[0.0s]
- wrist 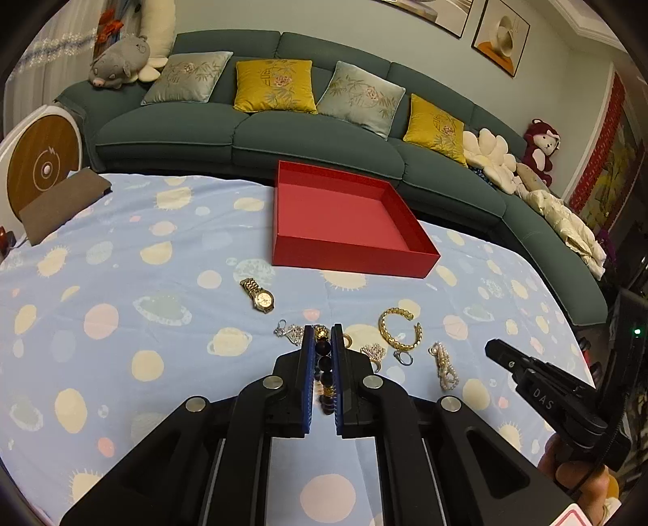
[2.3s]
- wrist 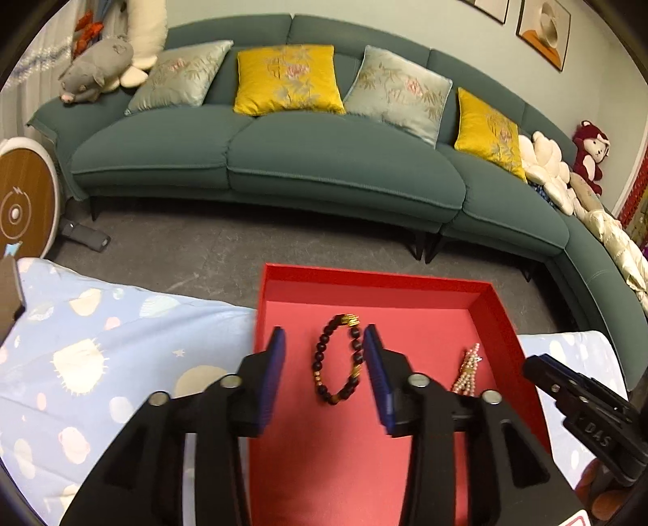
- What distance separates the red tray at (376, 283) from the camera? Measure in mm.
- 219 mm.
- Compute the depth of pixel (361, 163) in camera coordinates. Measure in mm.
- 616 mm.
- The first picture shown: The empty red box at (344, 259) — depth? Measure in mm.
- 325 mm.
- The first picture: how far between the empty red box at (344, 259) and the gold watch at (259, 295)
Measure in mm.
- 121 mm.
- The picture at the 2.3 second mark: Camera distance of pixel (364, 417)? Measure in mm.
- 172 mm.
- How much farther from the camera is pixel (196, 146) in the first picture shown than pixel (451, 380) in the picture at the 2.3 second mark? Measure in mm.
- 581 mm.
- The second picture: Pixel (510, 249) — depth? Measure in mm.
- 790 mm.
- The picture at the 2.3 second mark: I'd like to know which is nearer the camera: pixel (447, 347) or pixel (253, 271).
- Pixel (447, 347).
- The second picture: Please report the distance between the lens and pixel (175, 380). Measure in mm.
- 161 mm.
